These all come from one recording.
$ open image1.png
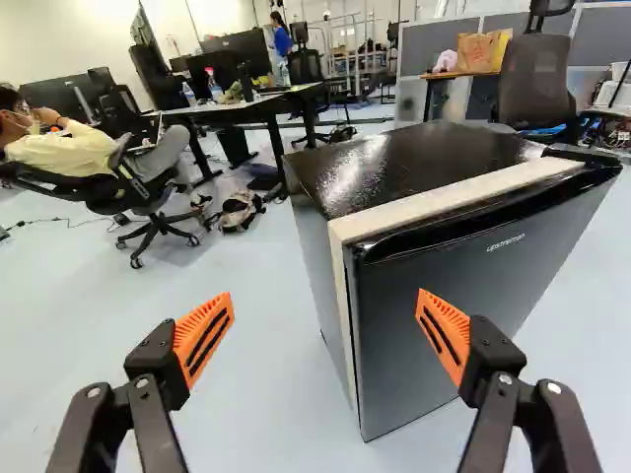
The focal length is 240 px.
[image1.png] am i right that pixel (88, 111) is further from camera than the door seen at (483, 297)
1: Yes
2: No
1
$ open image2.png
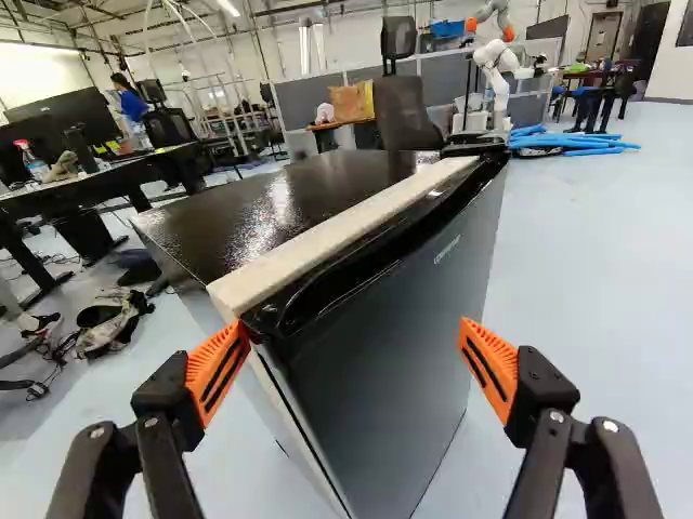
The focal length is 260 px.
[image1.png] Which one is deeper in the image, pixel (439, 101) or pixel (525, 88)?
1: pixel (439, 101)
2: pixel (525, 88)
1
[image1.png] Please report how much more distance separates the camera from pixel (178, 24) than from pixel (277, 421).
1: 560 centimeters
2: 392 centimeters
2
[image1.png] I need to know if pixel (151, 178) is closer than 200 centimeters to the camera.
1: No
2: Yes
2
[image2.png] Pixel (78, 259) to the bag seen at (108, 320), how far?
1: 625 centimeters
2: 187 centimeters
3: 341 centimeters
2
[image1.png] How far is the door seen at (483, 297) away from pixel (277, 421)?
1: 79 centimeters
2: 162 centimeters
1
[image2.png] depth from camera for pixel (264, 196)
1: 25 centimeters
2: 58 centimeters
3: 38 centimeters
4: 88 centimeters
3
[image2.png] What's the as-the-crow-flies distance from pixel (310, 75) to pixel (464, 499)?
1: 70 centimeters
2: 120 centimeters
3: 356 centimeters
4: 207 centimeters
3
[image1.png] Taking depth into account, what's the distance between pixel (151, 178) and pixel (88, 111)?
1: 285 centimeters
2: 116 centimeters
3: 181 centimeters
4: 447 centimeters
3
